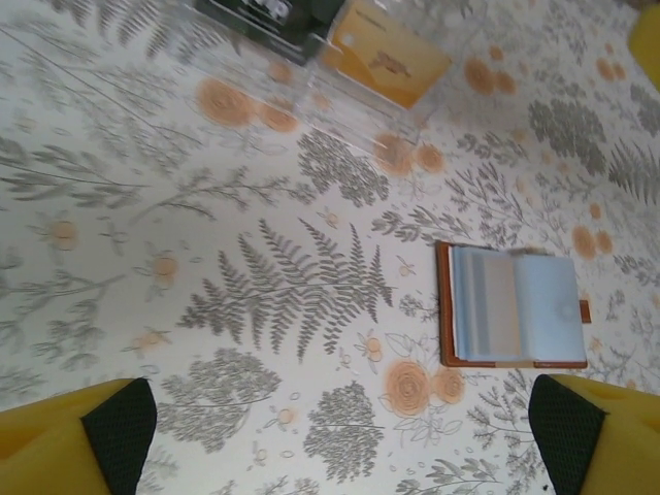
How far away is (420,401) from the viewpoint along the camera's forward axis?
0.998 feet

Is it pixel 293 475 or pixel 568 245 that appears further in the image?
pixel 568 245

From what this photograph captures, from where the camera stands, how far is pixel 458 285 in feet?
1.101

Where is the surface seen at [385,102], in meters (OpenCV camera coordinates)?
(0.047, -0.132, 0.364)

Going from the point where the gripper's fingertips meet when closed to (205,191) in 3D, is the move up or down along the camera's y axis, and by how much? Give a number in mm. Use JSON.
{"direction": "up", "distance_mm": 73}

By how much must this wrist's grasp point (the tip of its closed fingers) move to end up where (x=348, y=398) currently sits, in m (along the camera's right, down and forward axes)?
(0.008, 0.070, 0.185)

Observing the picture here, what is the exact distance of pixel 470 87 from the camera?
427 millimetres

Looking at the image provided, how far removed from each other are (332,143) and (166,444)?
240 mm

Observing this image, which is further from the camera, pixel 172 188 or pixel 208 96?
pixel 208 96

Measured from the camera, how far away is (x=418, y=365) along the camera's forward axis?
0.311m

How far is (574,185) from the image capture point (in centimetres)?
47.1

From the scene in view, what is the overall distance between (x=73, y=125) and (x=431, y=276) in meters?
0.278

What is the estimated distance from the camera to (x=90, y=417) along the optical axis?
0.073m

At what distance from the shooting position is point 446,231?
14.14 inches

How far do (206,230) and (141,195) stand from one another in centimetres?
4.5

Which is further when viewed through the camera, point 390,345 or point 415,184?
point 415,184

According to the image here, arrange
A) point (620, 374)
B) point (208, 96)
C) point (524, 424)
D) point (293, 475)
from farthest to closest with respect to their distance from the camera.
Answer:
point (620, 374) > point (524, 424) > point (208, 96) > point (293, 475)

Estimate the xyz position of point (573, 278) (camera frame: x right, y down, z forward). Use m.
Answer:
(0.228, 0.029, 0.378)

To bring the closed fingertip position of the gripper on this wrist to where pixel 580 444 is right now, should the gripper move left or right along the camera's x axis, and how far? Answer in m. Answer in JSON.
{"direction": "right", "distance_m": 0.045}

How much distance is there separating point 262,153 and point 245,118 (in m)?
0.029

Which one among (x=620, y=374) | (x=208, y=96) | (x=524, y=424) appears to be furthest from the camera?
(x=620, y=374)

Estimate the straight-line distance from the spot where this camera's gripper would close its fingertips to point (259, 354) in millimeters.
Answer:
176

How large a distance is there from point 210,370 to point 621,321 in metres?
0.445

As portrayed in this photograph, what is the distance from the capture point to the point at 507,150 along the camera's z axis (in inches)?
16.91

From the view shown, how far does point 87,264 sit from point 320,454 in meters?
0.185

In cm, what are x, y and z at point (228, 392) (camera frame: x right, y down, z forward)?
(-6.4, 8.8, 24.5)

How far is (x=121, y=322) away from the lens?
0.751 ft
